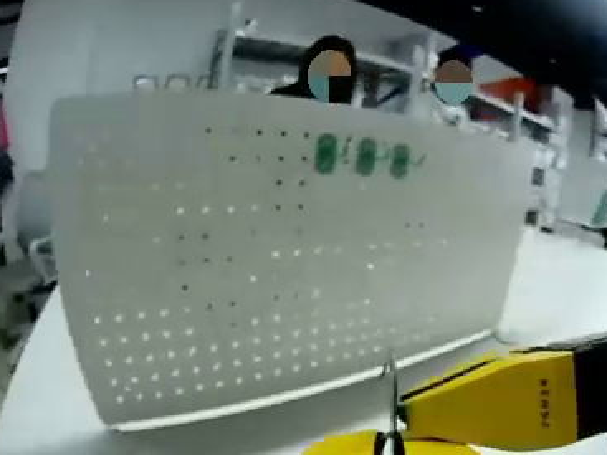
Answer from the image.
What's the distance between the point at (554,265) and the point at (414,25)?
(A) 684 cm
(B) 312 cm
B
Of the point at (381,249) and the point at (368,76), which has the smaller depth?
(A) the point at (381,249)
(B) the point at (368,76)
A
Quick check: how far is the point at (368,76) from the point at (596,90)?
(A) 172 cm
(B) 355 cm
B
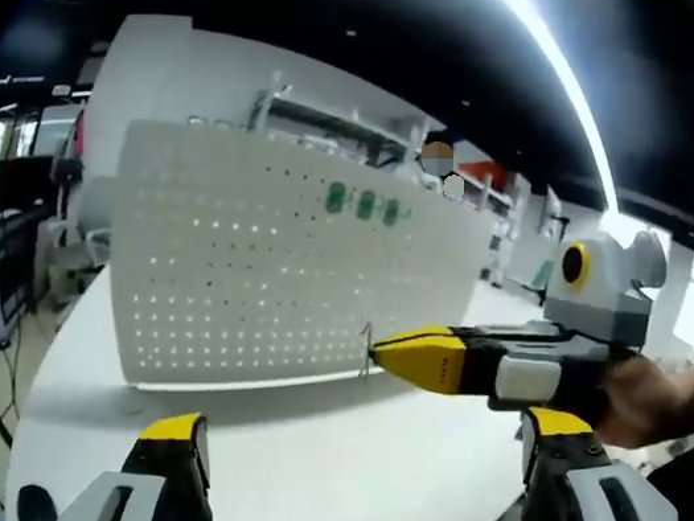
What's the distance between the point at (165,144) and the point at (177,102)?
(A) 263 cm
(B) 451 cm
A
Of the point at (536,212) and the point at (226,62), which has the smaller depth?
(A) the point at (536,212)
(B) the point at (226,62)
B
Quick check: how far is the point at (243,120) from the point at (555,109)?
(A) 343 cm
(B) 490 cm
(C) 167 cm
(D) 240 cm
A
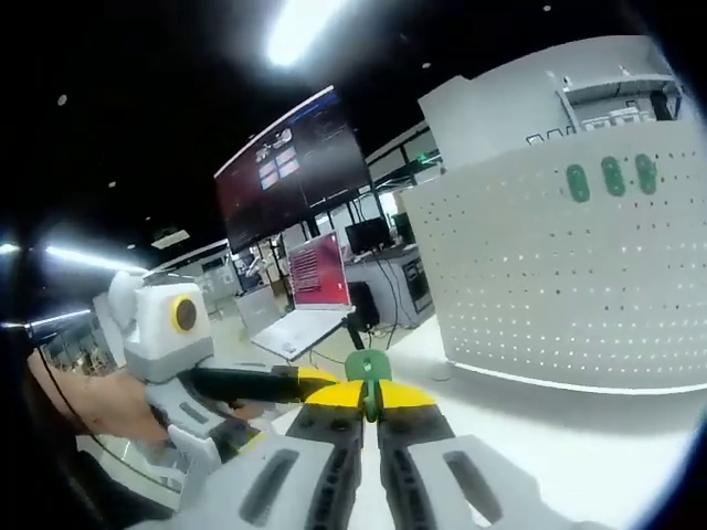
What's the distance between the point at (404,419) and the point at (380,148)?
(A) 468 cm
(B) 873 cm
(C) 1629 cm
A
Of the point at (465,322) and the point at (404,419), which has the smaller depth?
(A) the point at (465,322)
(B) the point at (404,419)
B
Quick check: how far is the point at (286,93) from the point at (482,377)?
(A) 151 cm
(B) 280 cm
B
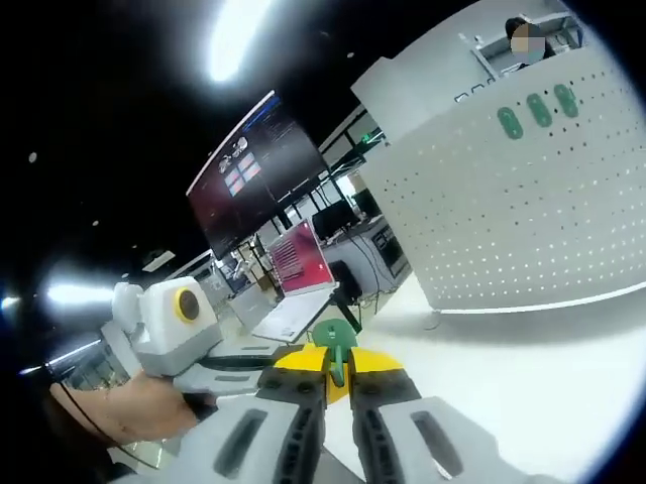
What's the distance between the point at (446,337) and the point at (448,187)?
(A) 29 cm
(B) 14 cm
A
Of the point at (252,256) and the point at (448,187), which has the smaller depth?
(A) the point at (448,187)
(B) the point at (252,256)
A
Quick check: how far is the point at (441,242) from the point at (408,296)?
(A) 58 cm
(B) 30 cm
B
